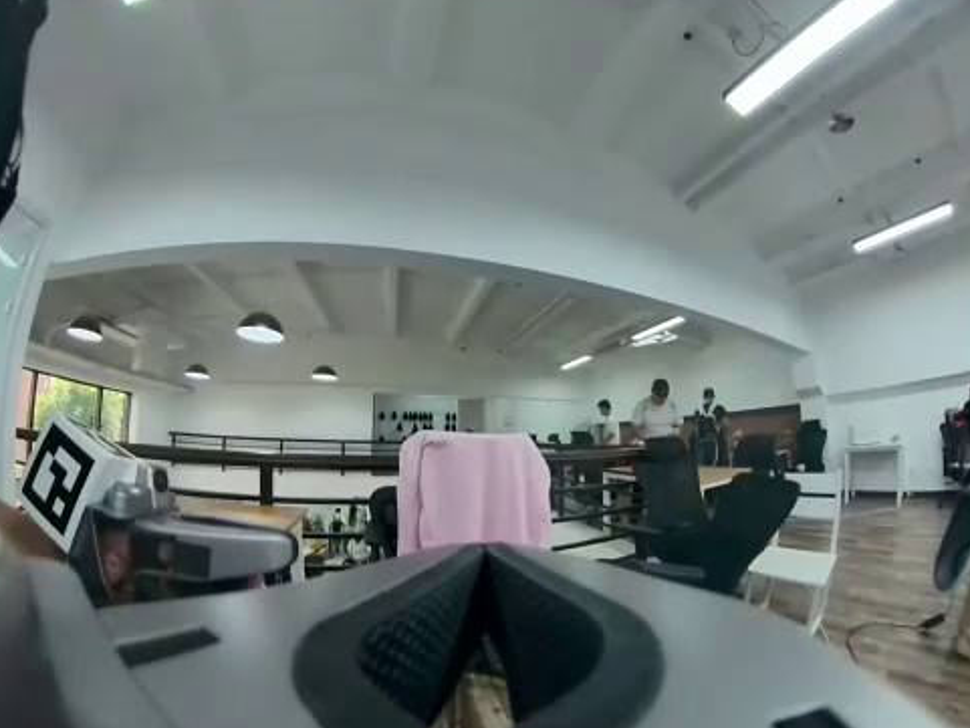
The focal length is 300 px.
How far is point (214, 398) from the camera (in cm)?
595.2
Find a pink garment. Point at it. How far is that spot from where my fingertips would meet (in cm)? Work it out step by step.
Where the fingertips would meet: at (463, 537), depth ≈ 10.7 cm
Pink garment: at (474, 491), depth ≈ 70.9 cm
Forward = object depth - fingertip depth = 70.9 - 10.7 = 60.2 cm
Right of the fingertips ≈ -1.0 cm
Down from the fingertips ≈ 17.9 cm
Straight-line distance = √(forward² + right² + down²) = √(60.2² + (-1.0)² + 17.9²) = 62.8 cm
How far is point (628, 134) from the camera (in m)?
2.175
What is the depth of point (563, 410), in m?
6.918
